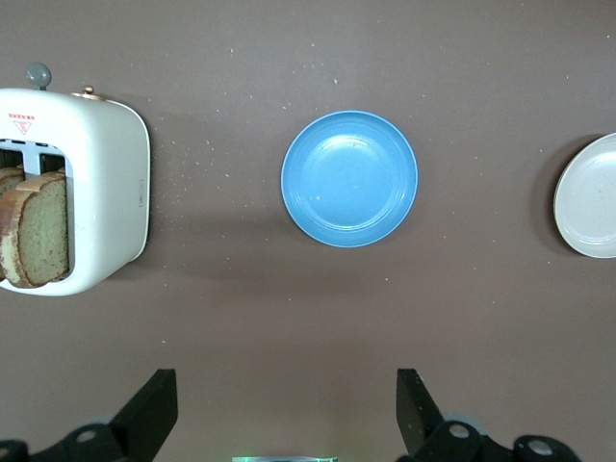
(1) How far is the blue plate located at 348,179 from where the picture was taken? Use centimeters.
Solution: 55.8 centimeters
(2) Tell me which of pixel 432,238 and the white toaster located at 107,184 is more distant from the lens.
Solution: Pixel 432,238
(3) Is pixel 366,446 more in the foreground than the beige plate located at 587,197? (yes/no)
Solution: No
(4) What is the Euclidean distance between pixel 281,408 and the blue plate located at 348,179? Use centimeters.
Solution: 41.8 centimeters
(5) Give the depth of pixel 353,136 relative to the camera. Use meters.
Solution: 0.539 meters
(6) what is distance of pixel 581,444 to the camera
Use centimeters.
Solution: 71.4 centimeters
